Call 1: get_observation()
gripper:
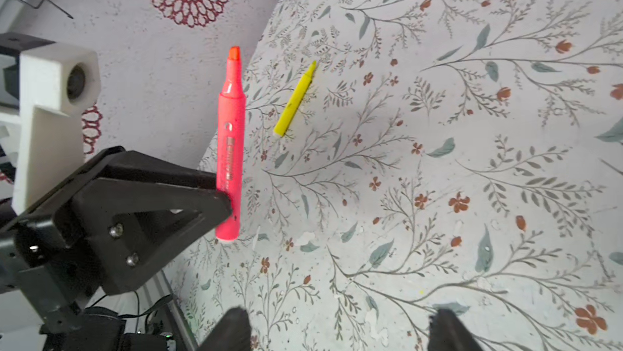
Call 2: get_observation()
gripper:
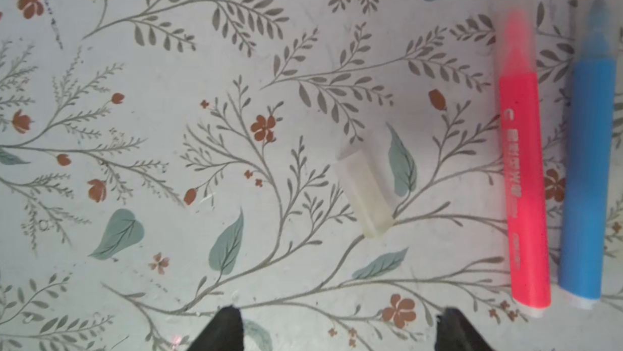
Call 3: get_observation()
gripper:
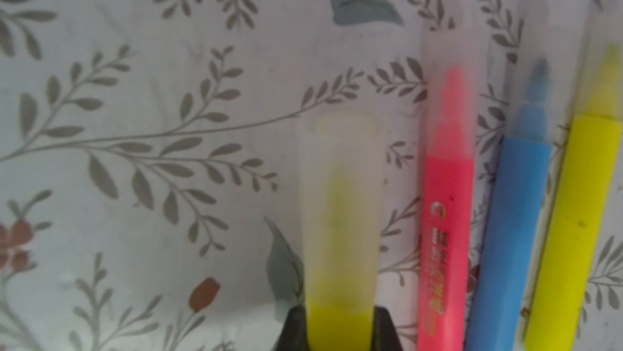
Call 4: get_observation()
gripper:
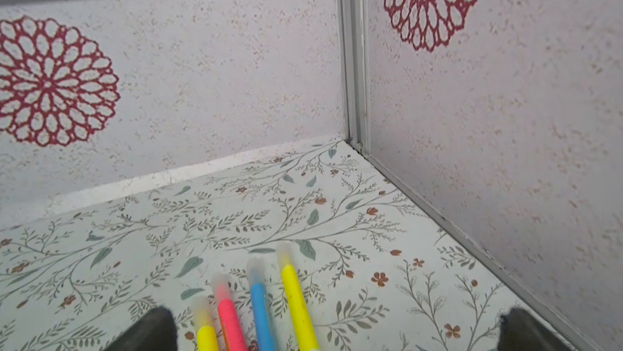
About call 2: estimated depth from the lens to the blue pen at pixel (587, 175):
14.1 cm
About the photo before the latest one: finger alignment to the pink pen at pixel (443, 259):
3.5 cm right, 0.5 cm up
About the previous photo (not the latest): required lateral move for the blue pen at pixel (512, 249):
right
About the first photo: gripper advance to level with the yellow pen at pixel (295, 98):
41.5 cm
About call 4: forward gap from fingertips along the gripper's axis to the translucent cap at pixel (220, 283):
17.8 cm
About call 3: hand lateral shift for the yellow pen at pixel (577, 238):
9.0 cm right
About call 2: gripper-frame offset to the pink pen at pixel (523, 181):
7.9 cm right, 0.7 cm up, 5.7 cm forward
